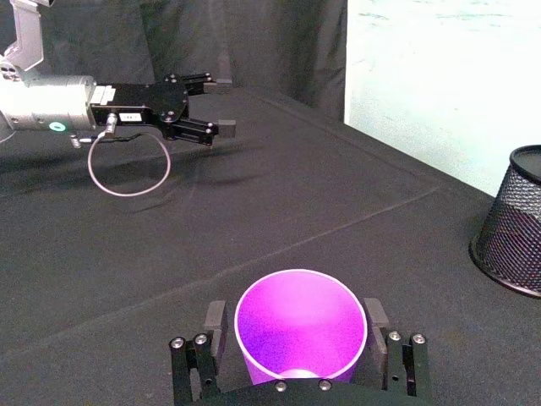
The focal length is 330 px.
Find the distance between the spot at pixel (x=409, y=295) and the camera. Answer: 273 mm
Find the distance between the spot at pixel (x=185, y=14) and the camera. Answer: 722 mm
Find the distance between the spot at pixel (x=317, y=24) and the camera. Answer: 844 mm
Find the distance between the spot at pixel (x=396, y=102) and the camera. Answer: 842 mm
